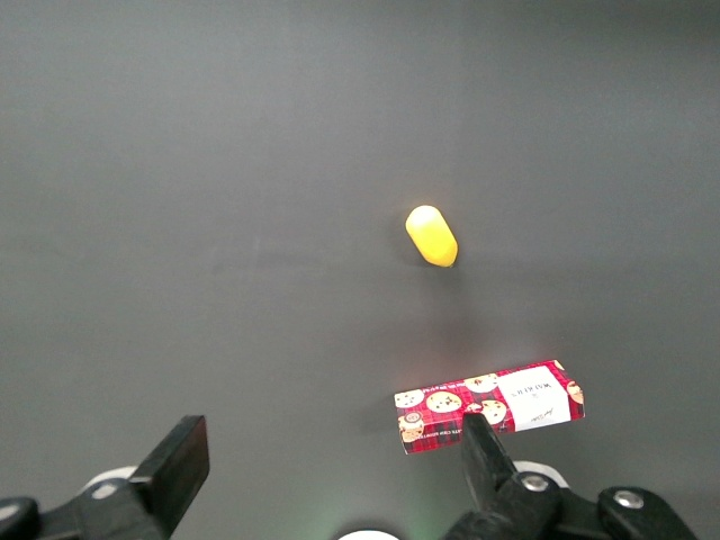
1. Estimate how far from the lens pixel (x=475, y=460) is. Give it in cm.
It's 12.3 centimetres away.
2. Depth reading at the box? Give it in cm.
Depth: 57.8 centimetres.
3. what is distance of pixel (x=555, y=236) to the camera
Give it in cm.
That's 58.6 centimetres.
